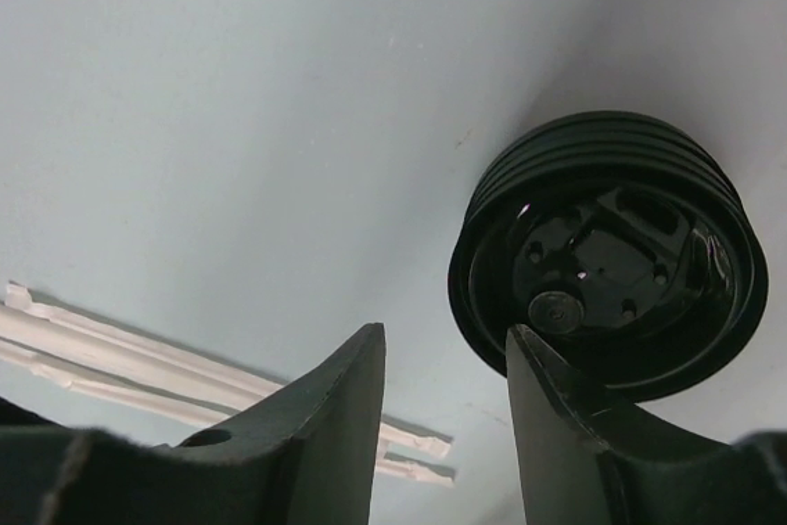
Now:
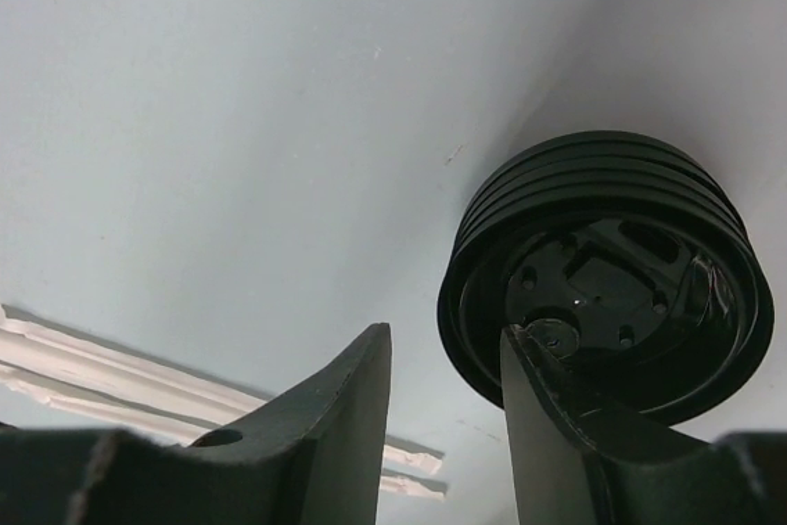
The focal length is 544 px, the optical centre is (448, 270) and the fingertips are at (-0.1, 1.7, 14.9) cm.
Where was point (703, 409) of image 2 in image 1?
[702, 377]
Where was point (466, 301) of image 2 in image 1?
[475, 274]
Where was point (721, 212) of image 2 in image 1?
[718, 183]
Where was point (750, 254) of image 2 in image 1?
[745, 222]
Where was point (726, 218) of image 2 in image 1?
[723, 188]
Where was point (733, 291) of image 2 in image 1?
[730, 261]
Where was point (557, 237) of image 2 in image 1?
[562, 208]
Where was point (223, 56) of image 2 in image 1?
[247, 46]
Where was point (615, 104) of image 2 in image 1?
[618, 88]
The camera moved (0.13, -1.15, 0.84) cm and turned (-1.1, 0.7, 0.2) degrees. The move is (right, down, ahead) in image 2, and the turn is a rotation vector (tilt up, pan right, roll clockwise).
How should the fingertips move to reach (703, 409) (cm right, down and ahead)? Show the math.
Same point in image 1: (702, 377)
Lens distortion: small
Without the rotation = (702, 377) rotated by (1.1, -0.7, -0.2) degrees = (693, 365)
Parallax in y = 365 - 409 = -44 px
Pixels from centre = 365 - 270 = 95 px
Depth = (focal length * move down - pixels from centre * move ahead) / parallax = (544 * (-1.15) - 95 * 0.84) / (-44) = (-625.6 - 79.8) / (-44) = -705.4 / (-44) = 16.0 cm
Right of the camera = (x - centre x) * depth / focal length = (703 - 448) * 16.0 / 544 = 7.5 cm
Down from the camera = (y - centre y) * depth / focal length = (409 - 270) * 16.0 / 544 = 4.1 cm
From the fingertips = (right, down, depth) - fingertips = (7.5, 4.1, 16.0) - (-0.1, 1.7, 14.9) = (7.6, 2.4, 1.1) cm
Between the fingers? no
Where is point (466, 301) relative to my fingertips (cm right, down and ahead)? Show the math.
Same point in image 1: (475, 274)
Lens distortion: small
Without the rotation = (475, 274) rotated by (1.1, -0.7, -0.2) degrees = (468, 263)
Parallax in y = 263 - 301 = -38 px
Pixels from centre = 263 - 270 = -7 px
Depth = (focal length * move down - pixels from centre * move ahead) / parallax = (544 * (-1.15) - (-7) * 0.84) / (-38) = (-625.6 - (-5.88)) / (-38) = -619.72 / (-38) = 16.3 cm
Right of the camera = (x - centre x) * depth / focal length = (466 - 448) * 16.3 / 544 = 0.5 cm
Down from the camera = (y - centre y) * depth / focal length = (301 - 270) * 16.3 / 544 = 0.9 cm
From the fingertips = (right, down, depth) - fingertips = (0.5, 0.9, 16.3) - (-0.1, 1.7, 14.9) = (0.6, -0.8, 1.4) cm
Between the fingers? maybe
